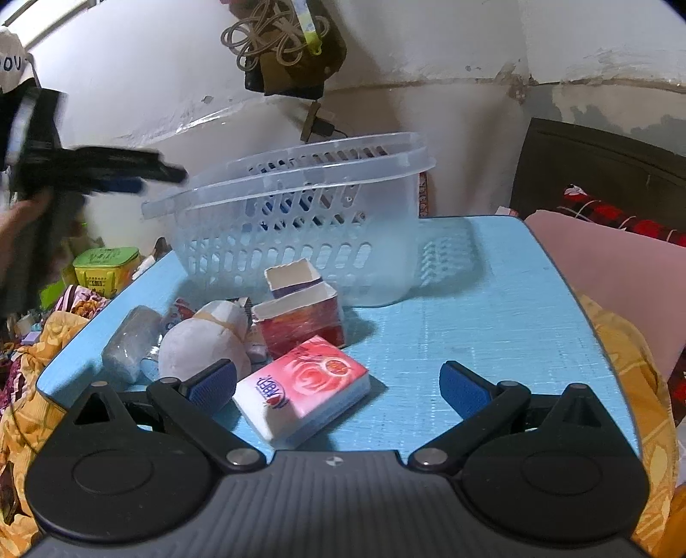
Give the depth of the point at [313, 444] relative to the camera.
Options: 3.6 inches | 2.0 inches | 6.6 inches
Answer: 6.6 inches
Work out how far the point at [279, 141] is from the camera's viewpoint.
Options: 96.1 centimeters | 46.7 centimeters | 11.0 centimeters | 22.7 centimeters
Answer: 96.1 centimeters
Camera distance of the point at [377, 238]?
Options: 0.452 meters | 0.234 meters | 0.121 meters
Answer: 0.234 meters
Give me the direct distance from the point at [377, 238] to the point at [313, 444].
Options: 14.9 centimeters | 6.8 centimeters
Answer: 14.9 centimeters
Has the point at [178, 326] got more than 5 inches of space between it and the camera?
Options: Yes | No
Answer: Yes
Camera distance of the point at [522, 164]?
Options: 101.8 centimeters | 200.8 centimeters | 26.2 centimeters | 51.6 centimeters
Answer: 101.8 centimeters
